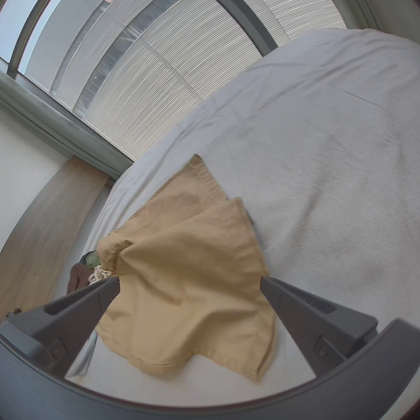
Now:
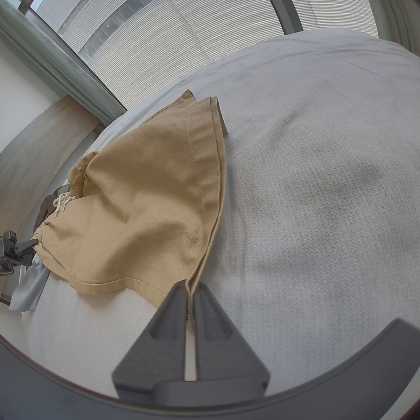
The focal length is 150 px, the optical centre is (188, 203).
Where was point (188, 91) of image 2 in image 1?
[195, 156]
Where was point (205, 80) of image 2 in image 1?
[206, 133]
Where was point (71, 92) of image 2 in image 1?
[77, 153]
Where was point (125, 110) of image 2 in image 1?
[131, 161]
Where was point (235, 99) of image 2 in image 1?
[247, 170]
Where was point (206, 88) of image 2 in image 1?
[212, 149]
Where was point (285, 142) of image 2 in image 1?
[307, 241]
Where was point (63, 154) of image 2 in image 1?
[80, 214]
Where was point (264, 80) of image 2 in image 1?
[270, 139]
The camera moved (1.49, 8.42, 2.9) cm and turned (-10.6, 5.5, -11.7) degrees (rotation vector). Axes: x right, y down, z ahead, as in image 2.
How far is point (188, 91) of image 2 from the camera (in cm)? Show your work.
In image 1: (195, 156)
Lens distortion: too large to triangulate
Depth by eye ≈ 30.0 cm
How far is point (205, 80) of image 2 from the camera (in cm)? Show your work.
In image 1: (206, 133)
Lens distortion: too large to triangulate
Depth by eye ≈ 37.5 cm
